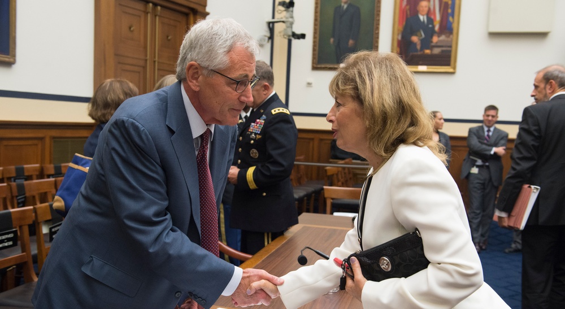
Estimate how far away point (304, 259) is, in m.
1.643
